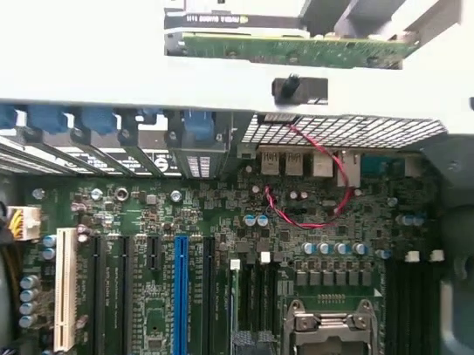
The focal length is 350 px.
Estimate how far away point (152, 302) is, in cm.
25.8
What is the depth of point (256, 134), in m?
0.210
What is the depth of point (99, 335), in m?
0.247
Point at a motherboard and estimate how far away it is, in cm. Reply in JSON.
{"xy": [159, 275], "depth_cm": 25.9}
